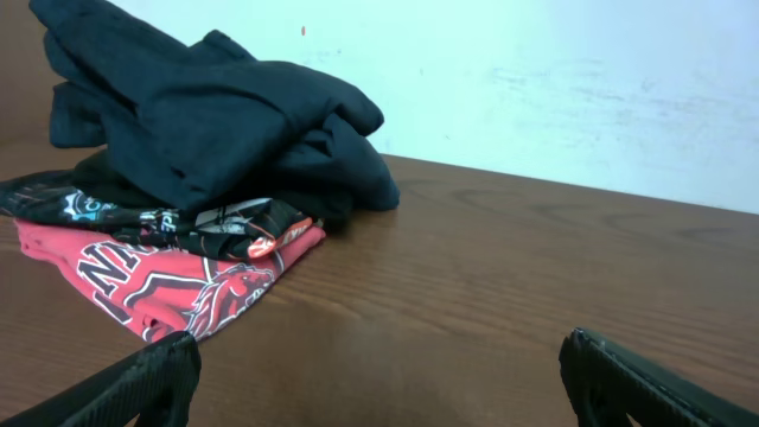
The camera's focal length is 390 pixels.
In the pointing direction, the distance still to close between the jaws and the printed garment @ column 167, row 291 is 163 millimeters.
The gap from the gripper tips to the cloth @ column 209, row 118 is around 233 millimeters.
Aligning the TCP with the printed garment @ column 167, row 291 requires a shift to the left.
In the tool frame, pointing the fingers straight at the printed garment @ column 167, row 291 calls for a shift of 162 millimeters to the left and 107 millimeters down.
